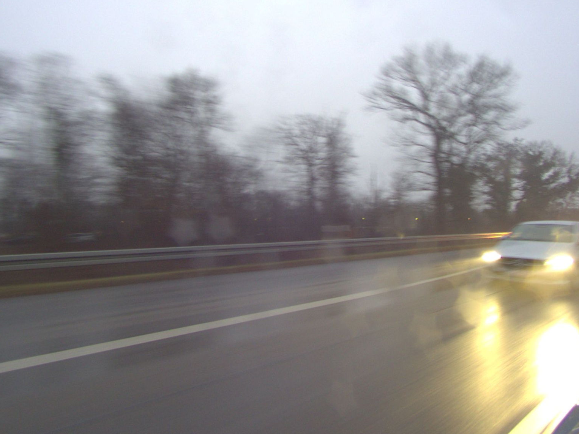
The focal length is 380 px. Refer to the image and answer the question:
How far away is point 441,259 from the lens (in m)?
14.2

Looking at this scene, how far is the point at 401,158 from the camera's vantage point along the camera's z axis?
1748 inches

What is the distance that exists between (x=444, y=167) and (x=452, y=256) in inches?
1242

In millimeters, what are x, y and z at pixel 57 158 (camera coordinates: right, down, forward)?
(-21408, -5196, 34516)

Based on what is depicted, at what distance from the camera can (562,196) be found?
67391 millimetres

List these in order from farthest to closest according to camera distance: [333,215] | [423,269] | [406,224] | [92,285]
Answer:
[406,224], [333,215], [423,269], [92,285]

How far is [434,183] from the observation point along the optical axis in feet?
132

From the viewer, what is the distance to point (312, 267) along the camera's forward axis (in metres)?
11.5

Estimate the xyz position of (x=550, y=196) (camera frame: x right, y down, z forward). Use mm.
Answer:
(46576, -3445, 67716)

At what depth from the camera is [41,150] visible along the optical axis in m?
33.9

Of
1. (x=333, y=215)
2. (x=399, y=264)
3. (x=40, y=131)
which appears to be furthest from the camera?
(x=40, y=131)

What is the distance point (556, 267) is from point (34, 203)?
38536 mm

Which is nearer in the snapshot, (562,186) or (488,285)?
(488,285)

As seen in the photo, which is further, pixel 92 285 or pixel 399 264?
pixel 399 264

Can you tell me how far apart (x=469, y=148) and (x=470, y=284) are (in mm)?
46108

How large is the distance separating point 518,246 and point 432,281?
2050mm

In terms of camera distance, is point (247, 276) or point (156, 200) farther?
point (156, 200)

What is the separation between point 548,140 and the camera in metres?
69.1

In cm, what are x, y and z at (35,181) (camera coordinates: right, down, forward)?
(-2603, -349, 3830)

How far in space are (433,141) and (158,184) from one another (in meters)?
34.4

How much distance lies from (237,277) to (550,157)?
75.2m

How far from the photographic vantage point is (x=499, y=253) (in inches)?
358

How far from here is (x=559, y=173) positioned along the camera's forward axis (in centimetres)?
6772
